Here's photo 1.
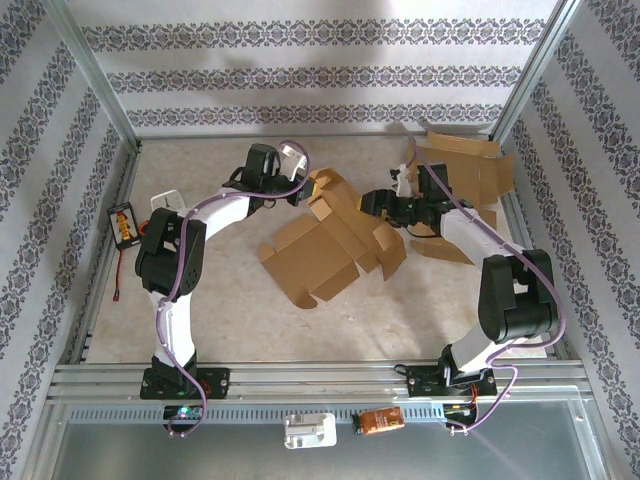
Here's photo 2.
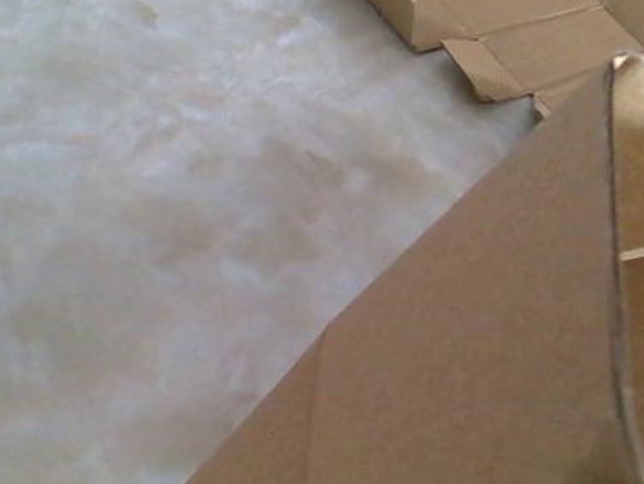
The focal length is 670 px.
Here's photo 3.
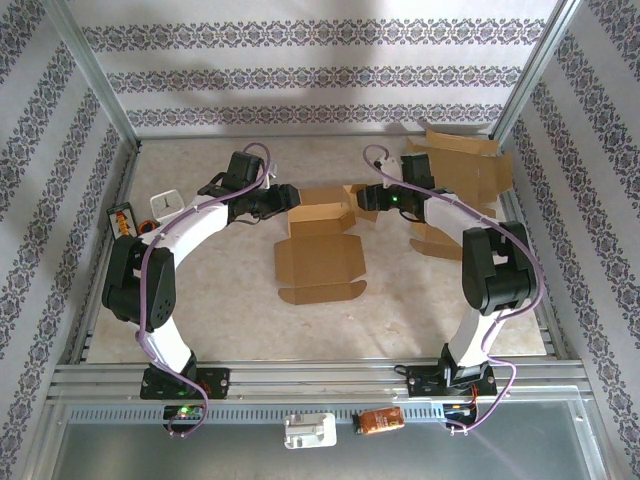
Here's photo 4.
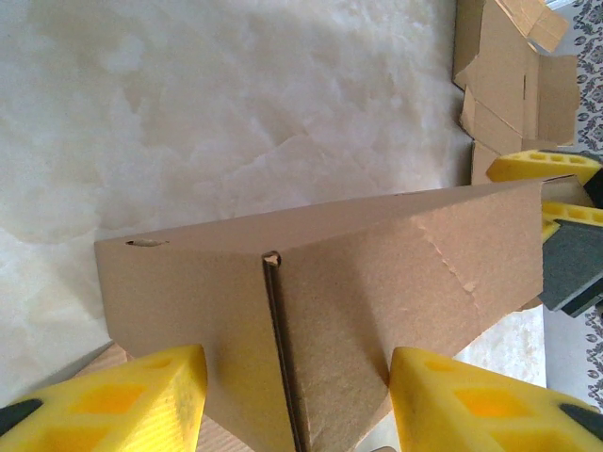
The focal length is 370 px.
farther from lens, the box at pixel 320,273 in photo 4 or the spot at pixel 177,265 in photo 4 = the spot at pixel 177,265 in photo 4
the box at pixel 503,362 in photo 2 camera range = 6.1cm
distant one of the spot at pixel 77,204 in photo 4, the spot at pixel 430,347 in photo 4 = the spot at pixel 77,204 in photo 4
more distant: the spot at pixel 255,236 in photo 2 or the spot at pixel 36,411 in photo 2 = the spot at pixel 255,236 in photo 2
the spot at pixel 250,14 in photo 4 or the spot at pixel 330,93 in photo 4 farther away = the spot at pixel 330,93 in photo 4
